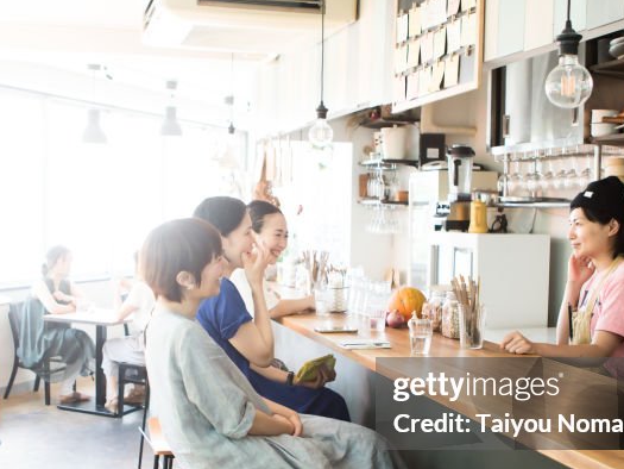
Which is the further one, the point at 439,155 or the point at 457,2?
the point at 439,155

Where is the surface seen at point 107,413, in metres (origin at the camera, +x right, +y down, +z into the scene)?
(-1.63, 1.43, 6.32)

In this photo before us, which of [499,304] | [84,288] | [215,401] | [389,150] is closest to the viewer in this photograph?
[215,401]

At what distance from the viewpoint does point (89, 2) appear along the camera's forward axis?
5424 millimetres

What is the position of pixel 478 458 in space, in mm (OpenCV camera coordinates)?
(533, 721, 2619)

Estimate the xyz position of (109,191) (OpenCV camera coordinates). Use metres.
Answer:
(-2.38, -0.51, 9.40)

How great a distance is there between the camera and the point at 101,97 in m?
8.70

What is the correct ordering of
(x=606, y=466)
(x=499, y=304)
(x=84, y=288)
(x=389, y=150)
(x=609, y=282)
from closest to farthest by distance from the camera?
(x=606, y=466), (x=609, y=282), (x=499, y=304), (x=389, y=150), (x=84, y=288)

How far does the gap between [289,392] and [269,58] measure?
430 centimetres

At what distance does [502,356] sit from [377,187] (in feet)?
11.0

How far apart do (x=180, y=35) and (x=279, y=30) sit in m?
0.64

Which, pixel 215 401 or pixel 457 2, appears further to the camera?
pixel 457 2

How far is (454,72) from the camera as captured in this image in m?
3.90

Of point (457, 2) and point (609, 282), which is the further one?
point (457, 2)

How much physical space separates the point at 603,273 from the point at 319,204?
3926mm

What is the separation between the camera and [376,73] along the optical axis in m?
4.87

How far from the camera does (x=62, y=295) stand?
266 inches

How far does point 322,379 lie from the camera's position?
328 cm

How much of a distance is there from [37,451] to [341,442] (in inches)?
134

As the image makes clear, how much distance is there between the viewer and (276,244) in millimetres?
3782

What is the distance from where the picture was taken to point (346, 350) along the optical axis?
3032 millimetres

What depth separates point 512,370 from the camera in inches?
101

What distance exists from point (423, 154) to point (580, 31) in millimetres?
2650
